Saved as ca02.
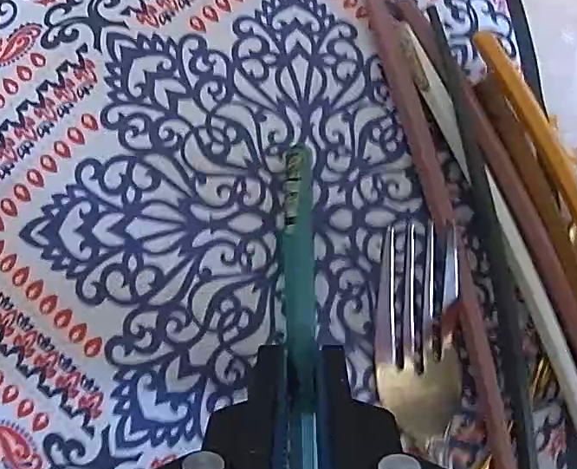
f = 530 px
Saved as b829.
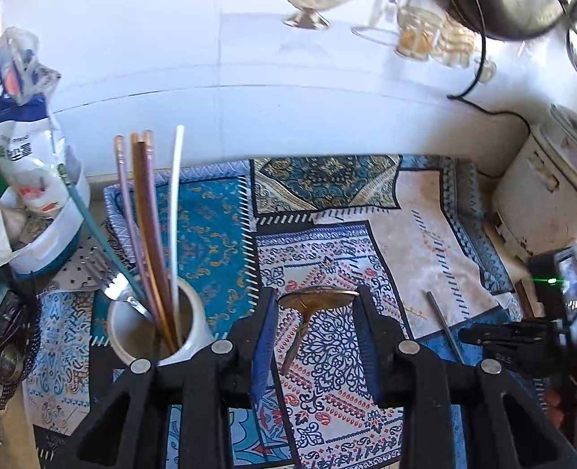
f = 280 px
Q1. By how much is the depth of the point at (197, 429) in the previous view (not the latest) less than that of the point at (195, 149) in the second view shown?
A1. 24.9 cm.

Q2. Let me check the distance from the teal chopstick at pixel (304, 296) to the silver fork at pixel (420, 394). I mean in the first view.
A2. 4.3 cm.

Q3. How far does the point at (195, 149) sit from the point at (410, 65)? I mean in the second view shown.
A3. 32.5 cm.

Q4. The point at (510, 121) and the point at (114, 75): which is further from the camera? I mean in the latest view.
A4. The point at (510, 121).

